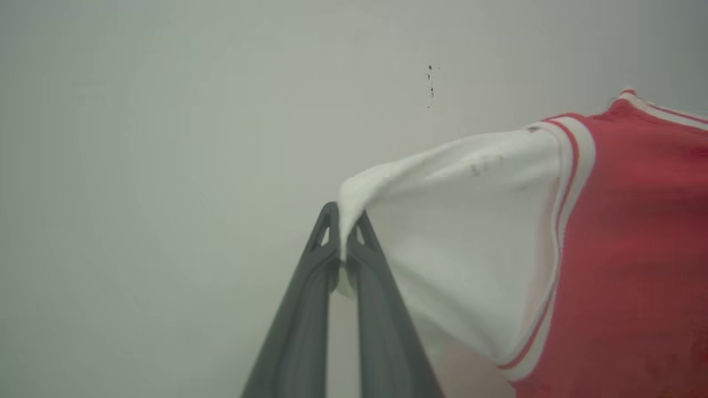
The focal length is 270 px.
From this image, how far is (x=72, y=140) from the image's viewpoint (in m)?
0.316

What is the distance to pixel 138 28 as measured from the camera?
325mm
